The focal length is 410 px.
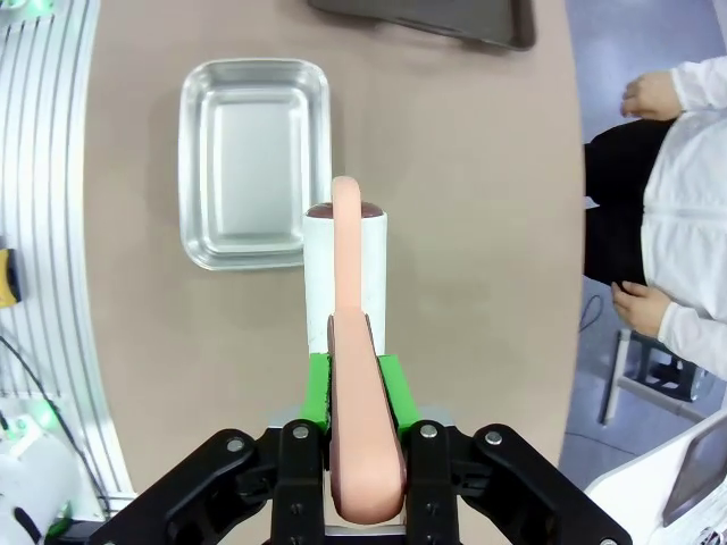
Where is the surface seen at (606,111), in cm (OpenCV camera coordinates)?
(104.6, -72.7, 148.5)

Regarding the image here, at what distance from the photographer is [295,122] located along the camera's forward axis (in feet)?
1.265

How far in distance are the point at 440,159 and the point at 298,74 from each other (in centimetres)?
17.7

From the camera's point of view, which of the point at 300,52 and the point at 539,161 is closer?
the point at 300,52

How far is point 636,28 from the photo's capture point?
1485 millimetres

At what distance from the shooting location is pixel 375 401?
120 mm

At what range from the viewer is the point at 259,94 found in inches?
14.56

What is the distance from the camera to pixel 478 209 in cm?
45.2

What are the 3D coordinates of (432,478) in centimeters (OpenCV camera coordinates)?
(1.6, 4.7, 9.0)

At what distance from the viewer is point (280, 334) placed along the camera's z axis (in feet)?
1.354

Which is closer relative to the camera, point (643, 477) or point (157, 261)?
point (157, 261)

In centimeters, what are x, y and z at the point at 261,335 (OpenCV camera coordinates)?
(-10.5, 5.8, 40.8)

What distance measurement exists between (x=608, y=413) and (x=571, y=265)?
1664 millimetres

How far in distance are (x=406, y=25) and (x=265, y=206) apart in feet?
0.817

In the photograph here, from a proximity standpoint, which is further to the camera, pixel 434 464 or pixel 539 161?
pixel 539 161

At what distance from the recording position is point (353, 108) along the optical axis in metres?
0.400

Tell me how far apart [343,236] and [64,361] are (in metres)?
0.550

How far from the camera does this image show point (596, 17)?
141.4 cm

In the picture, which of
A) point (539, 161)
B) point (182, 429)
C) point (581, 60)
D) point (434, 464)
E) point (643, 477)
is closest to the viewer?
point (434, 464)

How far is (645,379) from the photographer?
1.668m

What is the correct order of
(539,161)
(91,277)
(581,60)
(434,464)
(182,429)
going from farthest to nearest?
1. (581,60)
2. (539,161)
3. (182,429)
4. (91,277)
5. (434,464)

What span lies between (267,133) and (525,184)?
30.2cm

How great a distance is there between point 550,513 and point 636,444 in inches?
95.51
